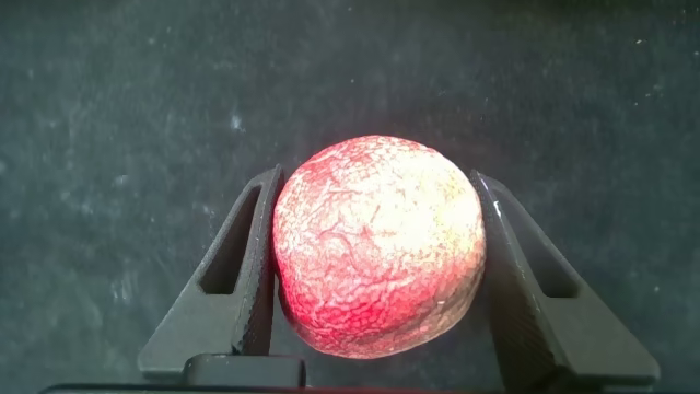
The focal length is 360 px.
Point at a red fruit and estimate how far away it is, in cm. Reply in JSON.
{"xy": [377, 229], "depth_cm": 9.1}
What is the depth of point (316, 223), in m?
0.10
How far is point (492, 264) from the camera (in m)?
0.10
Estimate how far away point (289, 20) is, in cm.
14.1
